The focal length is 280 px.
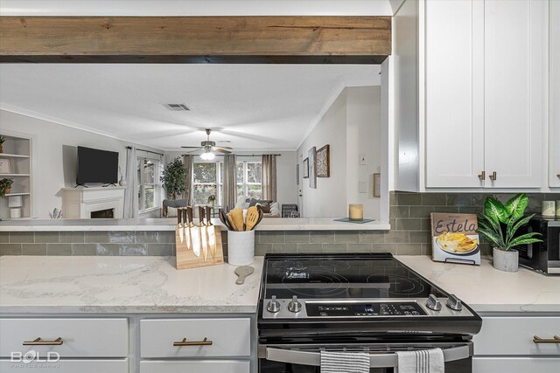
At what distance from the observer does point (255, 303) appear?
1016 mm

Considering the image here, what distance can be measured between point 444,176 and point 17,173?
17.4 feet

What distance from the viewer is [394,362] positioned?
883mm

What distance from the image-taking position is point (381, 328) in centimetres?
89

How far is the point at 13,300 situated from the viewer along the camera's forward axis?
1.02 m

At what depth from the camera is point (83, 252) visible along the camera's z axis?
1.58 metres

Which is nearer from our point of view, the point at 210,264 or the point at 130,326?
the point at 130,326

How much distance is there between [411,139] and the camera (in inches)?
54.8

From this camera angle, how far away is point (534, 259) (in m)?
1.37

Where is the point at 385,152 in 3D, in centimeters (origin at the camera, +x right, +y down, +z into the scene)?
(61, -20, 163)

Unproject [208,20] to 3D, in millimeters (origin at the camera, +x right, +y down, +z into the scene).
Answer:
(-388, -903, 1543)

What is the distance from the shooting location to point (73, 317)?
3.31ft

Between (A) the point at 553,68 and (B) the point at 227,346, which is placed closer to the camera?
(B) the point at 227,346

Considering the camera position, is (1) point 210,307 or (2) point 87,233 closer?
(1) point 210,307

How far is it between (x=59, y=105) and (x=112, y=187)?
2372 millimetres

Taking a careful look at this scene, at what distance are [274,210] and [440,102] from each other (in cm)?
469

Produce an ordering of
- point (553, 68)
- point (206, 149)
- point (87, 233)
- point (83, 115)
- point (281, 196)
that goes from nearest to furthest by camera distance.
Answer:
point (553, 68), point (87, 233), point (83, 115), point (206, 149), point (281, 196)

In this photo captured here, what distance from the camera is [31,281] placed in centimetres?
121

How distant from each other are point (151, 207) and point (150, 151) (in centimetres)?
163

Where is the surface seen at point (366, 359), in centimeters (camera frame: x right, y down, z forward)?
(27, 53, 87)

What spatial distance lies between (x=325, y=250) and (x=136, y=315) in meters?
0.97

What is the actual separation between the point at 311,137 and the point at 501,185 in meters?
3.99

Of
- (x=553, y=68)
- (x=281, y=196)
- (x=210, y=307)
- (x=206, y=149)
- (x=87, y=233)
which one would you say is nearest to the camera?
(x=210, y=307)
